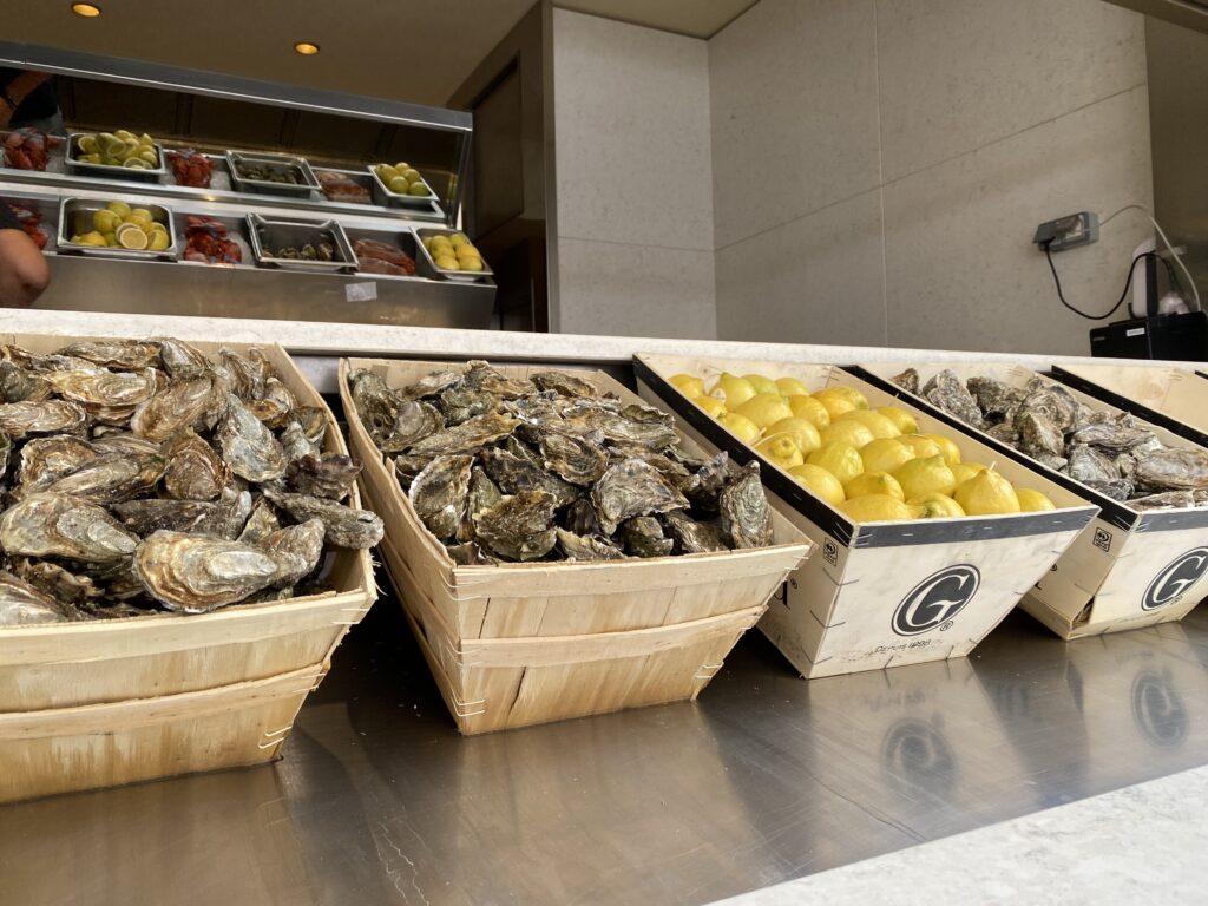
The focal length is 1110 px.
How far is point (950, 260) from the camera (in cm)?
302.8
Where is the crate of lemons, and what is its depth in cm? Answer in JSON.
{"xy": [855, 452], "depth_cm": 115.6}
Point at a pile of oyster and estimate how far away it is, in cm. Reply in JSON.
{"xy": [555, 470], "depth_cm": 95.2}
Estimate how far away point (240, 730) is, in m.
0.798
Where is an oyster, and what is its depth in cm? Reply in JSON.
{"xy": [201, 570], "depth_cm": 72.3}
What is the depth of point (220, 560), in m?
0.728
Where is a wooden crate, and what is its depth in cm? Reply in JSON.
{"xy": [560, 605], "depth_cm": 83.8}
